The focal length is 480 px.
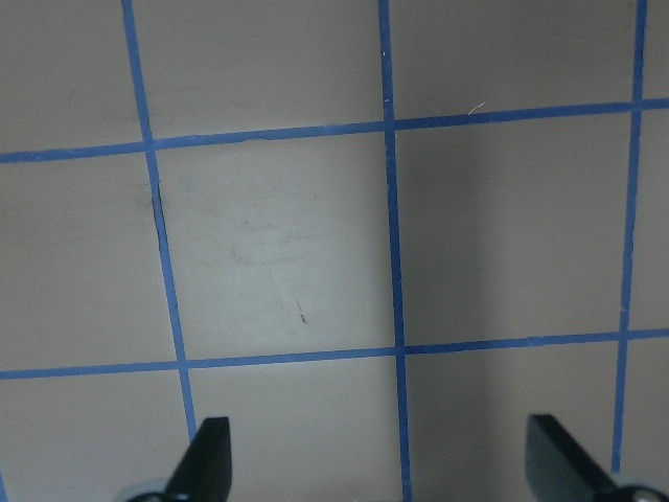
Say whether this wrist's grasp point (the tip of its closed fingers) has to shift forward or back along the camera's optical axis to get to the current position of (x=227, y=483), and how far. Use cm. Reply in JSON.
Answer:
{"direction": "back", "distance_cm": 1.9}

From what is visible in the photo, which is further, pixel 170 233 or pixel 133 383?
pixel 133 383

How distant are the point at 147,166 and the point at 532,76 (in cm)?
38.8

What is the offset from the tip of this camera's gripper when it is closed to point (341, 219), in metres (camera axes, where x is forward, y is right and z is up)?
(0.338, -0.008, 0.092)

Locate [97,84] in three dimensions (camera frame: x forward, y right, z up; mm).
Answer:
(471, -233, 164)

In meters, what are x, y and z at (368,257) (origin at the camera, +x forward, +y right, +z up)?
(0.506, 0.033, -0.005)

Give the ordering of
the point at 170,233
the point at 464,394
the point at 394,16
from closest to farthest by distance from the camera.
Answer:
1. the point at 394,16
2. the point at 170,233
3. the point at 464,394

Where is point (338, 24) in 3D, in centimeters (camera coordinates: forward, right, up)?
(45.7, 0.1, 21.5)

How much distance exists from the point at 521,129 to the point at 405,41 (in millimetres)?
142

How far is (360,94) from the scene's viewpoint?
0.471 meters

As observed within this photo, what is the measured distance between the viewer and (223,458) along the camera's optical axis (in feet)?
0.452

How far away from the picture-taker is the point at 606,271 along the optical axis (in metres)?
0.506

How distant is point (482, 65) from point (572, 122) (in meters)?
0.106

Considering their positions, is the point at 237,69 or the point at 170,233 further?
the point at 170,233

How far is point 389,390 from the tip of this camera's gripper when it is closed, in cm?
39.3

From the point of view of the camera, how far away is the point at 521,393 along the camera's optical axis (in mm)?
537

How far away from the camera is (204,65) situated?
466mm

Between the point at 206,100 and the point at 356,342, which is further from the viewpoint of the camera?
the point at 356,342

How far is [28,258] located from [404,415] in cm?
43.9

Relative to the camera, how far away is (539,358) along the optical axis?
0.528 m

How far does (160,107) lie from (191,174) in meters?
0.070

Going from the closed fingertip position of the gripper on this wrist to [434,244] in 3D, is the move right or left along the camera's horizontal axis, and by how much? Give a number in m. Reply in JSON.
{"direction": "right", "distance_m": 0.088}

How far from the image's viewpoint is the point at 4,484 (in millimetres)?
571

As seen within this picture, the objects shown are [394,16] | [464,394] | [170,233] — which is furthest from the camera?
[464,394]

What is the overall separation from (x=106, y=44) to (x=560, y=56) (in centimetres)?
43.4

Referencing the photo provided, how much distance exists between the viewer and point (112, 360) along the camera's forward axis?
0.535 metres

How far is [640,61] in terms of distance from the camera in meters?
0.461
